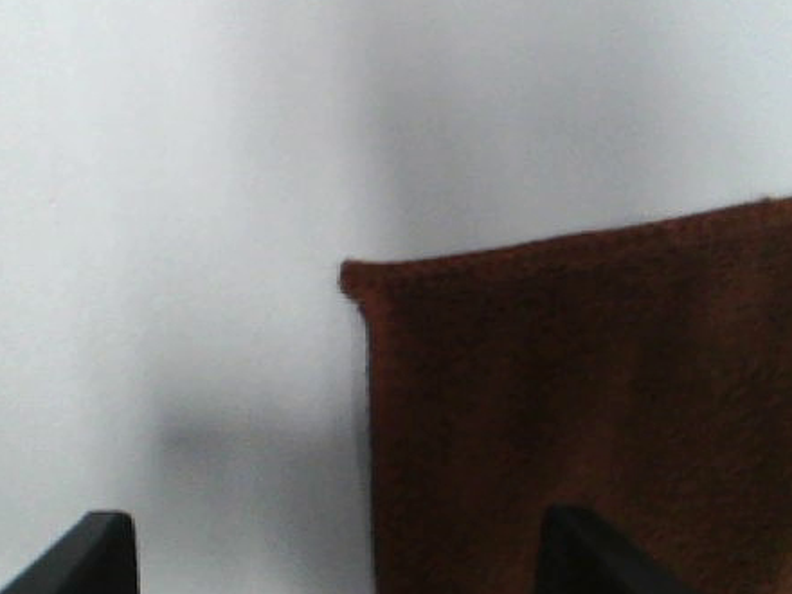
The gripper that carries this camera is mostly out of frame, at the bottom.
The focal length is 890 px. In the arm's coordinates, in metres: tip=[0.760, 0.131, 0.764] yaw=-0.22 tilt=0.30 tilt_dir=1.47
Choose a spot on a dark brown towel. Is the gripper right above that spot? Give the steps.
Dark brown towel: at (693, 378)
Where the gripper would land: (336, 508)
Error right in the picture: about 0.060 m
Error up in the picture: about 0.024 m
Picture right, in the arm's axes = (cos(yaw), sin(yaw)) = (cos(-0.22), sin(-0.22)) = (0.976, -0.218)
Picture up, in the arm's axes = (-sin(yaw), cos(yaw)) = (0.218, 0.976)
Move = error right * picture right + error up * picture up = 0.060 * (0.976, -0.218) + 0.024 * (0.218, 0.976) = (0.064, 0.010) m
New position = tip + move = (0.760, 0.131) + (0.064, 0.010) = (0.824, 0.141) m
Length of the move = sqrt(0.064^2 + 0.010^2) = 0.065 m
Lined up (within 0.02 m)? 0.065 >= 0.02, so no
